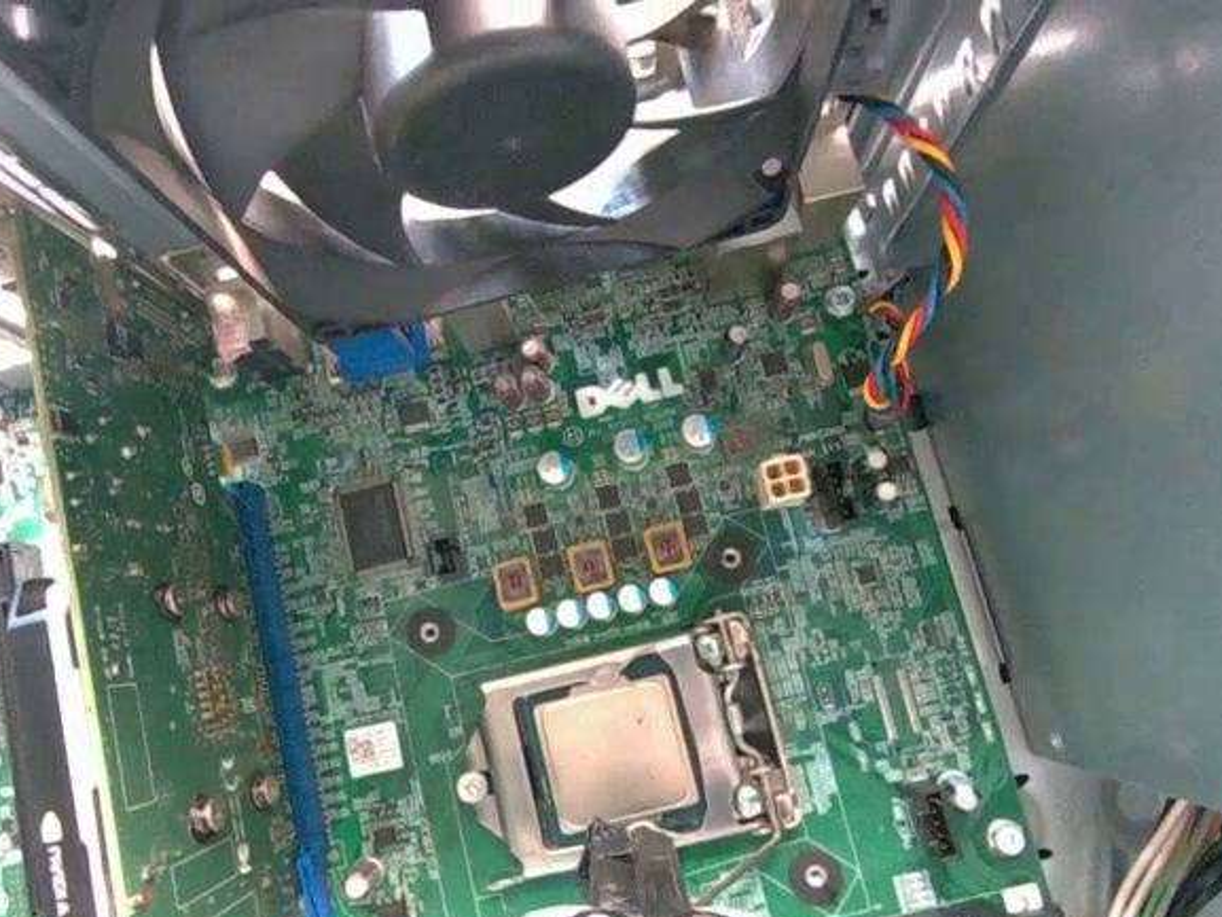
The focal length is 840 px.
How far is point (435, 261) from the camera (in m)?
0.157
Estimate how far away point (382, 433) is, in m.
0.214
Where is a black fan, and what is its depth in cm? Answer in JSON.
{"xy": [394, 159], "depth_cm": 11.3}
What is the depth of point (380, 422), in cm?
21.5
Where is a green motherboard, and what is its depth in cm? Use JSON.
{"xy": [483, 530], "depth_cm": 20.9}
